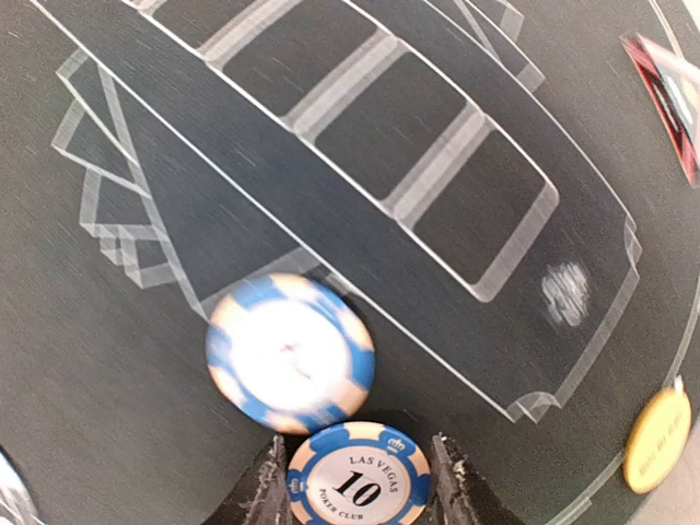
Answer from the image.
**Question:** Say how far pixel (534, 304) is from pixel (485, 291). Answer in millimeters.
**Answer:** 19

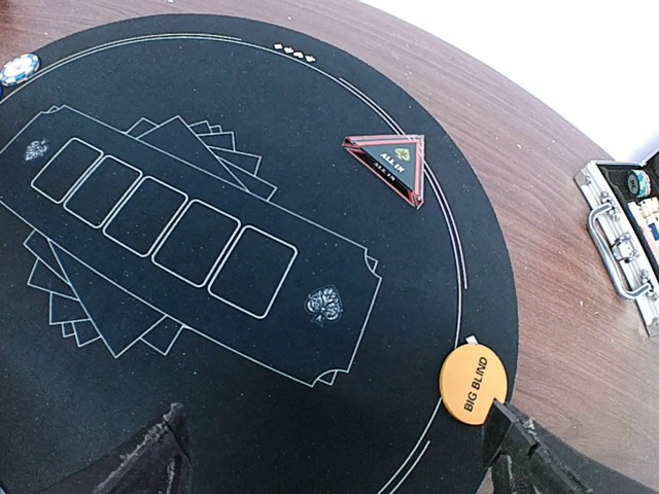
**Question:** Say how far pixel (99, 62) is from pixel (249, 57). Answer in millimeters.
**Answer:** 134

